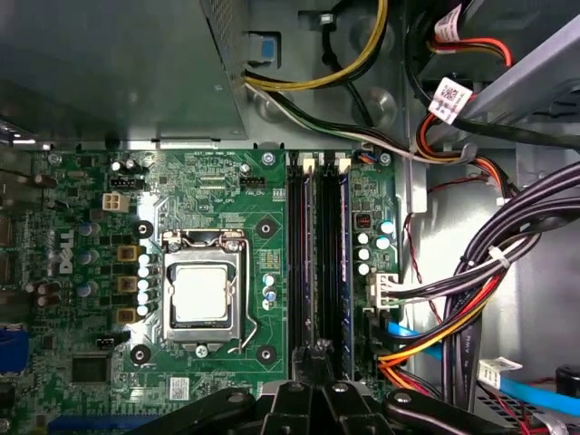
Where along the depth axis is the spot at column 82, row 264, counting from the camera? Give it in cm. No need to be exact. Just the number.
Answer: 22
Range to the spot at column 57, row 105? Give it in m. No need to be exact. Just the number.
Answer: 0.18
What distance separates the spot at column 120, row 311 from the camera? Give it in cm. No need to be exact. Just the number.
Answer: 21
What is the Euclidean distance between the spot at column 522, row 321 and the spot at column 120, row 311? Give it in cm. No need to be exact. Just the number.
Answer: 25
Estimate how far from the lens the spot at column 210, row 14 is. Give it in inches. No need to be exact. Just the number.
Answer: 4
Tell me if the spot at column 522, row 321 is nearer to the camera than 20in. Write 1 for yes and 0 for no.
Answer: 1
